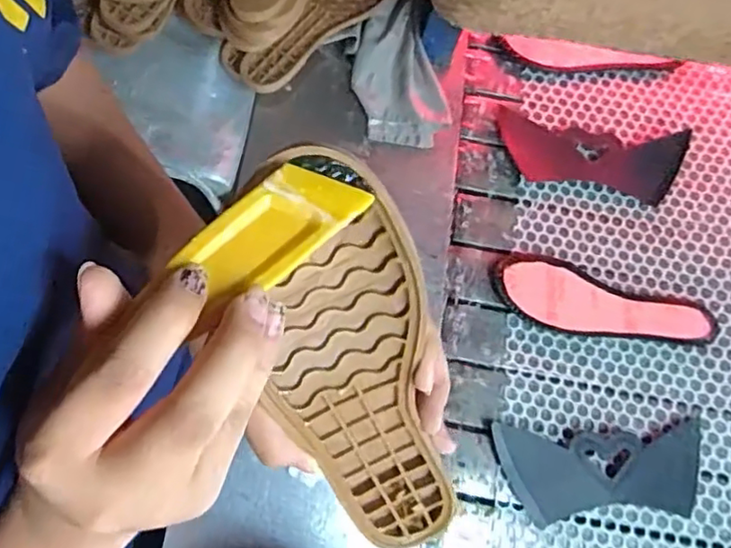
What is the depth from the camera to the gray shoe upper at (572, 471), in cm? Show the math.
Edges: (501, 470), (698, 467)
True size parallel to the image plane ≈ 19.8 cm
Size in the image = √((698 - 501)² + (470 - 467)²) = 197 px
Focal length ≈ 620 px
Distance = focal length · true size / size in the image = 620 · 19.8 / 197 = 62.3 cm
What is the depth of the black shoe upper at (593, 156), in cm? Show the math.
Edges: (495, 124), (688, 148)
True size parallel to the image plane ≈ 23.1 cm
Size in the image = √((688 - 495)² + (148 - 124)²) = 194 px
Distance = focal length · true size / size in the image = 620 · 23.1 / 194 = 73.8 cm
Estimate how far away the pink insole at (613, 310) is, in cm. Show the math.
Edges: (491, 273), (708, 341)
True size parallel to the image plane ≈ 24.6 cm
Size in the image = √((708 - 491)² + (341 - 273)²) = 227 px
Distance = focal length · true size / size in the image = 620 · 24.6 / 227 = 67.2 cm
